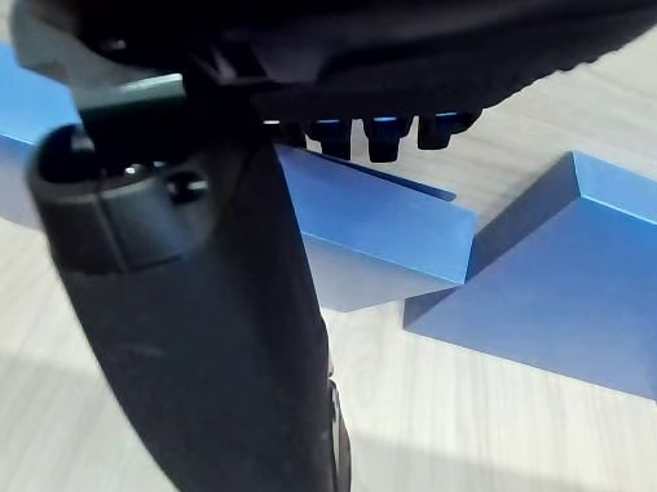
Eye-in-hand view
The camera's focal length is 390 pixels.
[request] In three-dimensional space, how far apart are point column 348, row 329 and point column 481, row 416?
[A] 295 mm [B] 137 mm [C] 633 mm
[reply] B
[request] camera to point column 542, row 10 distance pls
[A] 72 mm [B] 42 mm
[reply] B
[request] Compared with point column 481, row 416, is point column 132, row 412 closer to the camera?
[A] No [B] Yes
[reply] B
